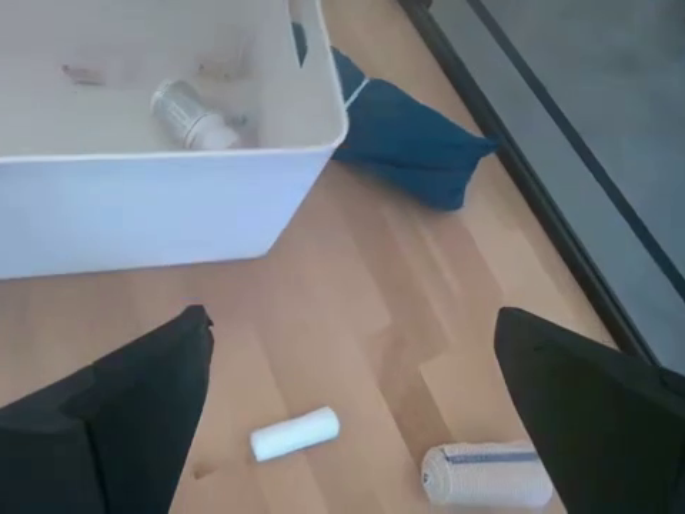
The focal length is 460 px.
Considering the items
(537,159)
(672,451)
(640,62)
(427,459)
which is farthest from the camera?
(640,62)

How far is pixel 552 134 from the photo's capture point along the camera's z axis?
1.936m

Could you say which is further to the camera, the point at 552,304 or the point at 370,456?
the point at 552,304

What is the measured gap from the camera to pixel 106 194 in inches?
10.90

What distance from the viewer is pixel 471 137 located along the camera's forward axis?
0.525 meters

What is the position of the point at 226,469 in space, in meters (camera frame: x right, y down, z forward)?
(-0.102, 0.184, 0.393)

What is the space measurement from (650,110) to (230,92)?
7.498ft

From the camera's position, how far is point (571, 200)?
182.3 centimetres

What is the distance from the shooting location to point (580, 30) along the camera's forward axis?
7.424 feet

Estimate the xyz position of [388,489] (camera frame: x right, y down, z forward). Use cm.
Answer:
(4.1, 21.2, 42.5)

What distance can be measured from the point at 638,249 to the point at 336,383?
1.770 meters

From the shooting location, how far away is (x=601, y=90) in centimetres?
212.9

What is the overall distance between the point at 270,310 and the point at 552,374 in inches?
15.30

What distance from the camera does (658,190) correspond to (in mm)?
1970

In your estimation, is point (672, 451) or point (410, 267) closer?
point (672, 451)

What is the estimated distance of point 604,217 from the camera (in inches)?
72.24

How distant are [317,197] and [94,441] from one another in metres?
0.473

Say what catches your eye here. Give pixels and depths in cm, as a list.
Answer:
- small white tube [294,431]: 40.0 cm
